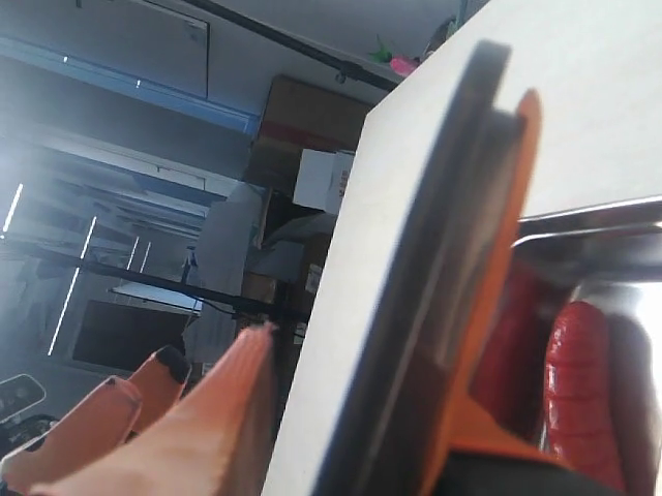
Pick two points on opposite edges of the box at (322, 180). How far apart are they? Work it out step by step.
True size ≈ 19.5 cm
Opposite edges: (317, 208), (328, 153)
Size in the image = √((328 - 317)² + (208 - 153)²) = 56 px
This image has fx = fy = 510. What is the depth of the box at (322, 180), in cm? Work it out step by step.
Depth = focal length · true size / size in the image = 510 · 19.5 / 56 = 177.6 cm
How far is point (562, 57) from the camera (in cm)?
38.9
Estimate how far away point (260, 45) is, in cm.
180.0
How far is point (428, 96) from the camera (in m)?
0.67
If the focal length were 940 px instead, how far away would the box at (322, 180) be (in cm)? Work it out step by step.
Depth = focal length · true size / size in the image = 940 · 19.5 / 56 = 327.3 cm
